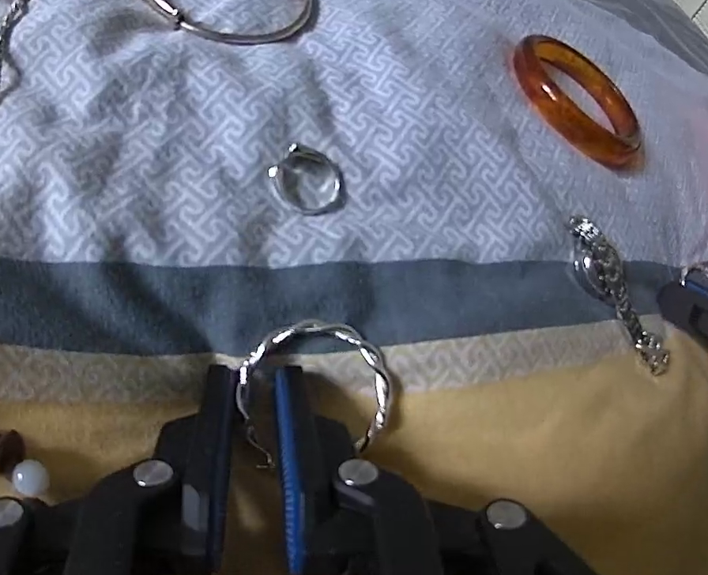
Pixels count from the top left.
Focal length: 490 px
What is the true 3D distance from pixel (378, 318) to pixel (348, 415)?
About 26 millimeters, straight-line.
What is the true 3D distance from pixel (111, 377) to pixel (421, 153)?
About 109 millimeters, straight-line.
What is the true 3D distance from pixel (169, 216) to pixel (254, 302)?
About 30 millimeters, straight-line.
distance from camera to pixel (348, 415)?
Looks like 110 millimeters.
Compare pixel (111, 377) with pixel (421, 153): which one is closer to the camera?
Pixel (111, 377) is the nearer one.
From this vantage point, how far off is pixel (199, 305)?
Close to 105 millimeters.
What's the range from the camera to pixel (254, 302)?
110 millimeters.
